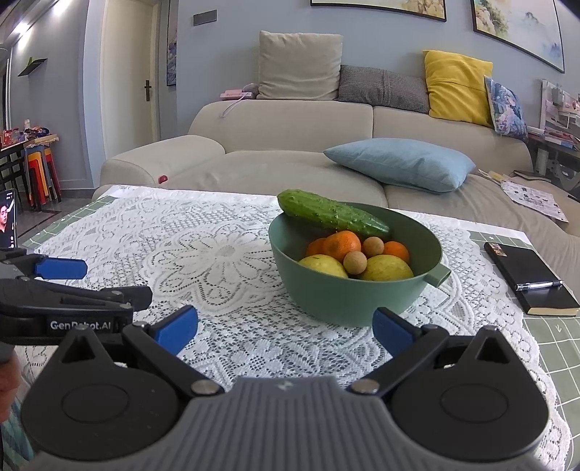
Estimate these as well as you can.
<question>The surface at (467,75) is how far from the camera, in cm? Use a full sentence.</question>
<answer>The surface at (467,75) sits 98.1 centimeters from the camera.</answer>
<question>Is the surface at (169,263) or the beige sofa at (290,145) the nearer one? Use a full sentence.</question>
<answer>Checking the surface at (169,263) against the beige sofa at (290,145), the one with less depth is the surface at (169,263).</answer>
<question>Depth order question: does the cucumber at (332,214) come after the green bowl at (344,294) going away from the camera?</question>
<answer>Yes.</answer>
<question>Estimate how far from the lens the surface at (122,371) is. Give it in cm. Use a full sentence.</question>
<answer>Relative to the camera, the surface at (122,371) sits at a depth of 5.5 centimeters.</answer>
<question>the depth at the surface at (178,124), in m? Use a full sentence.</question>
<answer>From the lens, the surface at (178,124) is about 1.604 meters away.</answer>
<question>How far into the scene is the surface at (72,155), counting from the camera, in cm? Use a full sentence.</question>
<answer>The surface at (72,155) has a depth from the camera of 186.0 centimeters.</answer>
